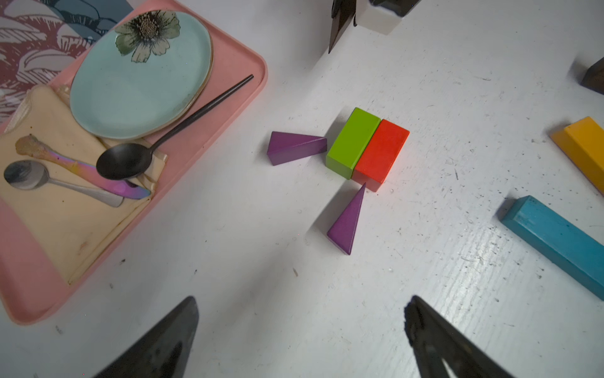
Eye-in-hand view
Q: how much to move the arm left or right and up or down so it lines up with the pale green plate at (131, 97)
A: left: 230mm, up: 57mm
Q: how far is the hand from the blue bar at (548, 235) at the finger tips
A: approx. 228mm
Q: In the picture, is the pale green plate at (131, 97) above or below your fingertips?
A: above
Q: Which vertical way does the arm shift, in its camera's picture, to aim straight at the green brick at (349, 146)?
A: up
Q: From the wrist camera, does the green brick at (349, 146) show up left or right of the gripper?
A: right
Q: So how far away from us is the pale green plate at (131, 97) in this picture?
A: approx. 288mm
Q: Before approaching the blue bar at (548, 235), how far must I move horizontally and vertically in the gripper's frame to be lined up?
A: right: 211mm, down: 30mm
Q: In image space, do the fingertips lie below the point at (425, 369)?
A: no
